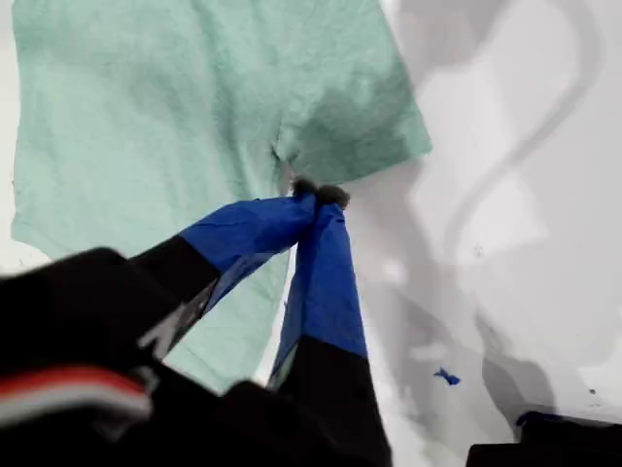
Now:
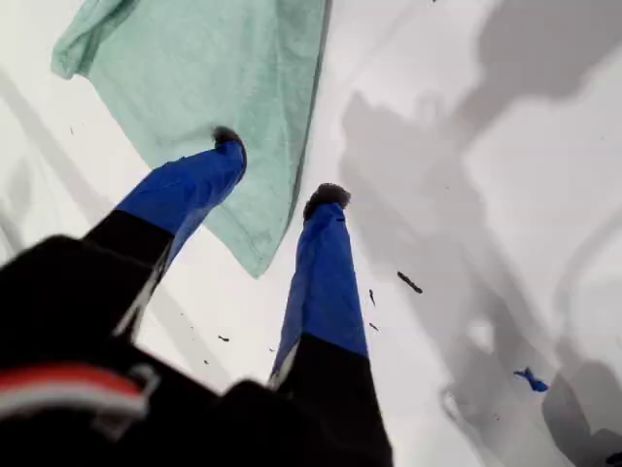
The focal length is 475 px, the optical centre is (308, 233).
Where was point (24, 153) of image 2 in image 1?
out of view
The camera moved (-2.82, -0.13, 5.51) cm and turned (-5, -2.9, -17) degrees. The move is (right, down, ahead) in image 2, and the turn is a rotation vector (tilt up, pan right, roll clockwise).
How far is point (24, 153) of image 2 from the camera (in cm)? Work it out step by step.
In image 1: out of view, so can't triangulate
Estimated depth ~ 46.3 cm
